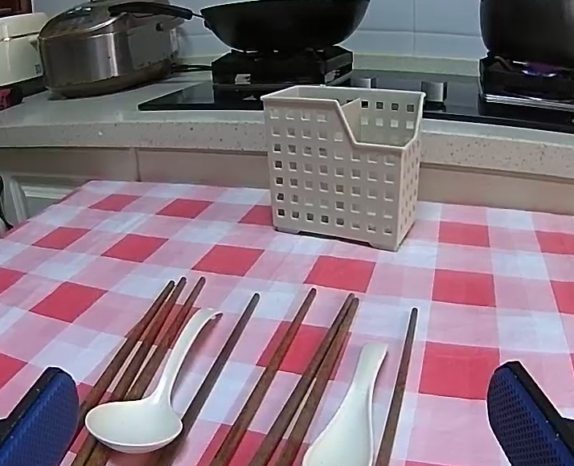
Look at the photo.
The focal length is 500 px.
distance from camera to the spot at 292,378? Looking through the camera, the spot at 292,378 is about 324 millimetres away.
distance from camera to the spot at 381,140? Looking through the camera, the spot at 381,140 is about 522 millimetres away.
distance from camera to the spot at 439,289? Looking through the camera, the spot at 439,289 is about 418 millimetres away.
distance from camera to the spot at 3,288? Looking through the camera, the spot at 3,288 is about 444 millimetres away.
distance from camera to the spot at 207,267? Looking through the camera, the spot at 207,267 is about 473 millimetres away.
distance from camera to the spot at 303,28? Looking through the camera, the spot at 303,28 is about 761 millimetres away.
